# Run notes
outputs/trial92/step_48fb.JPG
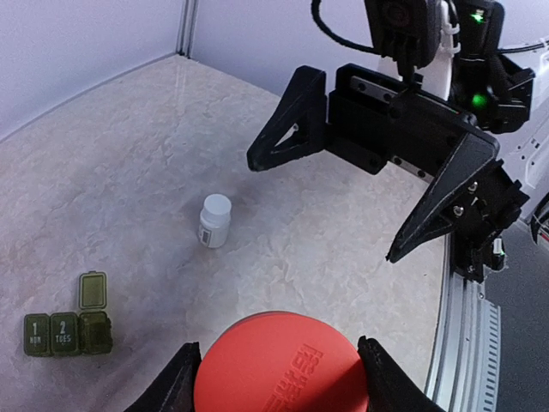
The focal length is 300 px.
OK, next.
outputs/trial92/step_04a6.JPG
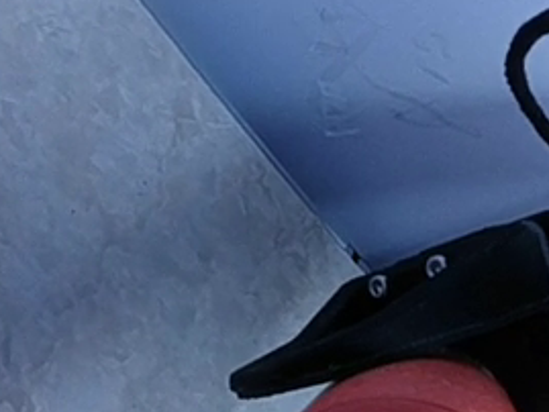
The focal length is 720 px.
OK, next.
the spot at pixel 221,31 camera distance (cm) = 72.3
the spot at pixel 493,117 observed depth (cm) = 66.3
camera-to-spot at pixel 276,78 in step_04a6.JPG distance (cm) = 72.3
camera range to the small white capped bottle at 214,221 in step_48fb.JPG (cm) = 30.8
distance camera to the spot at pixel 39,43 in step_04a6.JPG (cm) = 50.8
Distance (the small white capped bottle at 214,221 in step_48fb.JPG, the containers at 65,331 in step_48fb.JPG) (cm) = 18.6
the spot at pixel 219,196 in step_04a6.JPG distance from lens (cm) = 57.6
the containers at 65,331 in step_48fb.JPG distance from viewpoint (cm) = 20.9
